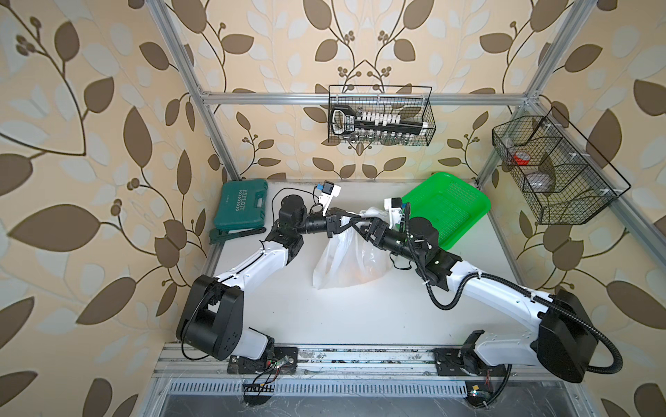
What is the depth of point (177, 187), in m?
0.85
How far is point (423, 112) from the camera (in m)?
0.97
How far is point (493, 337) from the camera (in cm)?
61.7
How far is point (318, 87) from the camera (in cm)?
92.4
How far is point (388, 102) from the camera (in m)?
0.94
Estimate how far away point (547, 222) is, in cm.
88.2
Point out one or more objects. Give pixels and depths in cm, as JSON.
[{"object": "green plastic tool case", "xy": [241, 205], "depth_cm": 108.1}, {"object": "red tape roll", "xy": [522, 158], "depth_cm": 82.8}, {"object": "clear plastic piece in basket", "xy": [539, 181], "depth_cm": 81.7}]
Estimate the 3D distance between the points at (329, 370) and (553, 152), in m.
0.95
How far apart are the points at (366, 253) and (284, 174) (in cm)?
63.7
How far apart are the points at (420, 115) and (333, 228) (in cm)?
60.3
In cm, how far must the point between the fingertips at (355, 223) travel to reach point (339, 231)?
5.7
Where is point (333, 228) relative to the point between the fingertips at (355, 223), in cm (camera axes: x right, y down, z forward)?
-6.2, 0.7, -6.5
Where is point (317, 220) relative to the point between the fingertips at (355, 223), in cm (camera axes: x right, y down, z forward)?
-10.6, -1.4, -4.8
